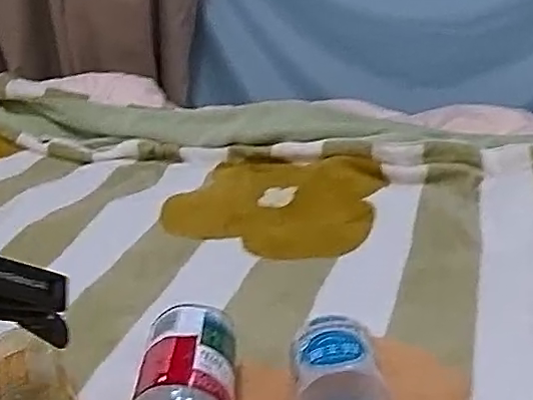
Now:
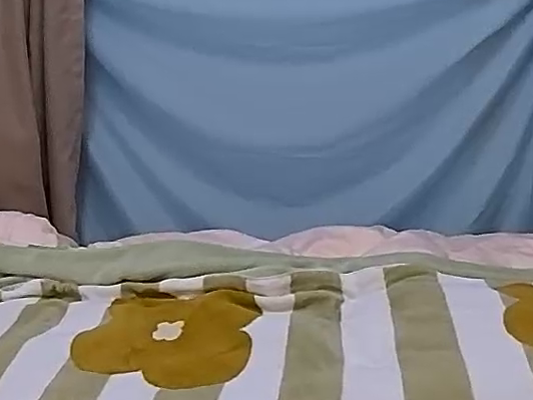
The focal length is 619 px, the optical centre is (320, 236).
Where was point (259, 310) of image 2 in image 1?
[386, 180]
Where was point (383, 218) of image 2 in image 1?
[526, 103]
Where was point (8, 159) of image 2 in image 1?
[115, 23]
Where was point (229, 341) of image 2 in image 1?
[349, 212]
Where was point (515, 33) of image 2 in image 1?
out of view
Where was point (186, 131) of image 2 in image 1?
[313, 0]
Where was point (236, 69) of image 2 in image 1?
out of view
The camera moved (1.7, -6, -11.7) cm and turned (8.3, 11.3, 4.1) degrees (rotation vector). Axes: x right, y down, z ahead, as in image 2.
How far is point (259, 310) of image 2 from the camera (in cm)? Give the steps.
In image 1: (386, 180)
Lens distortion: small
With the camera's turn undone = (386, 180) rotated by (-8.3, -11.3, -4.1) degrees = (262, 270)
Shift in y = 270 - 310 = -40 px
Pixels from centre = 270 - 236 = 34 px
Depth = (focal length * move down - pixels from centre * move ahead) / shift = (619 * (-6) - 34 * (-11.7)) / (-40) = (-3714 - (-397.8)) / (-40) = -3316.2 / (-40) = 82.9 cm
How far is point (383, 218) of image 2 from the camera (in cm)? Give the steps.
In image 1: (526, 103)
Lens distortion: too large to triangulate
Depth: about 138.8 cm
